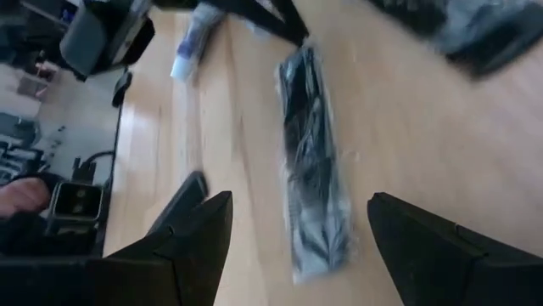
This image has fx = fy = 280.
(1) The surface at (282, 60) — depth?
A. 15.4 centimetres B. 3.8 centimetres C. 1.9 centimetres D. 7.7 centimetres
Solution: A. 15.4 centimetres
(2) The surface at (158, 245) — depth?
A. 3.3 centimetres B. 6.4 centimetres C. 1.7 centimetres
Solution: B. 6.4 centimetres
(3) The surface at (269, 248) — depth?
A. 8.7 centimetres B. 3.9 centimetres C. 5.8 centimetres D. 13.0 centimetres
Solution: D. 13.0 centimetres
(4) The surface at (382, 225) — depth?
A. 20.6 centimetres B. 9.5 centimetres
Solution: B. 9.5 centimetres
(5) The surface at (282, 185) — depth?
A. 7.5 centimetres B. 13.3 centimetres C. 23.6 centimetres D. 42.0 centimetres
Solution: B. 13.3 centimetres
(6) The surface at (489, 118) — depth?
A. 18.1 centimetres B. 8.4 centimetres
Solution: B. 8.4 centimetres
